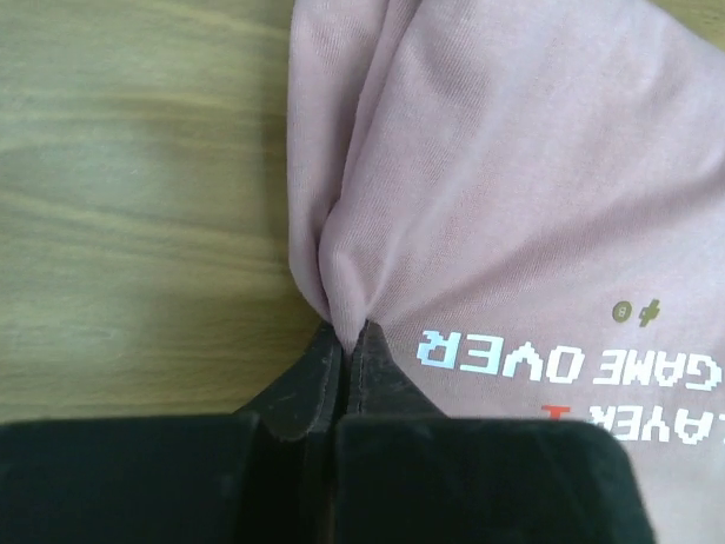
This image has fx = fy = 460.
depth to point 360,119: 5.2 inches
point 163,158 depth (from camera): 5.1 inches
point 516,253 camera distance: 5.9 inches
